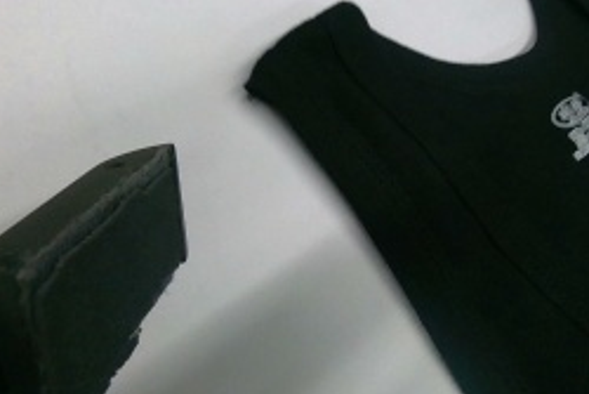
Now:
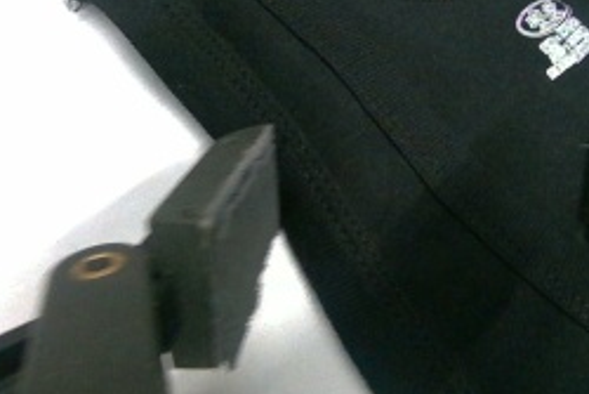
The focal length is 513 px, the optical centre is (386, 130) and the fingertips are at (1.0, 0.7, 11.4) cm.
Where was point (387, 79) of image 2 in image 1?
[462, 158]
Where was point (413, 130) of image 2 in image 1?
[480, 196]
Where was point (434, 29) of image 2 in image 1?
[491, 120]
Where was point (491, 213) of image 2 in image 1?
[534, 259]
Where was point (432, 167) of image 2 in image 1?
[494, 223]
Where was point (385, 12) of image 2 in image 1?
[457, 106]
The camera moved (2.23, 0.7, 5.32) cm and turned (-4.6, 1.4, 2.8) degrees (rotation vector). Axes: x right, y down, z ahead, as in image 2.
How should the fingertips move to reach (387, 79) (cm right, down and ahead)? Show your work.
In image 1: (462, 158)
Lens distortion: small
With the camera's turn undone = (462, 158) rotated by (4.6, -1.4, -2.8) degrees = (449, 113)
Disparity in x = 449 − 387 = 62 px
Pixels from centre = 449 − 386 = 63 px
Depth = (focal length × move right − pixels from centre × move ahead) ÷ disparity = (513 × 2.23 − 63 × 5.32) ÷ 62 = (1143.99 − 335.16) ÷ 62 = 808.83 ÷ 62 = 13.0 cm
Right of the camera = (x − centre x) × depth ÷ focal length = (387 − 386) × 13.0 ÷ 513 = 0.0 cm
Down from the camera = (y − centre y) × depth ÷ focal length = (79 − 130) × 13.0 ÷ 513 = -1.3 cm
Offset = (right, down, depth) − fingertips = (0.0, -1.3, 13.0) − (1.0, 0.7, 11.4) = (-1.0, -2.0, 1.6) cm
Would the fingertips close on that exact spot? no
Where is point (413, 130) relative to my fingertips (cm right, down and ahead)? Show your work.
In image 1: (480, 196)
Lens distortion: small
With the camera's turn undone = (480, 196) rotated by (4.6, -1.4, -2.8) degrees = (469, 150)
Disparity in x = 469 − 413 = 56 px
Pixels from centre = 469 − 386 = 83 px
Depth = (focal length × move right − pixels from centre × move ahead) ÷ disparity = (513 × 2.23 − 83 × 5.32) ÷ 56 = (1143.99 − 441.56) ÷ 56 = 702.43 ÷ 56 = 12.5 cm
Right of the camera = (x − centre x) × depth ÷ focal length = (413 − 386) × 12.5 ÷ 513 = 0.7 cm
Down from the camera = (y − centre y) × depth ÷ focal length = (130 − 130) × 12.5 ÷ 513 = 0.0 cm
Offset = (right, down, depth) − fingertips = (0.7, 0.0, 12.5) − (1.0, 0.7, 11.4) = (-0.3, -0.7, 1.1) cm
Would the fingertips close on that exact spot? maybe
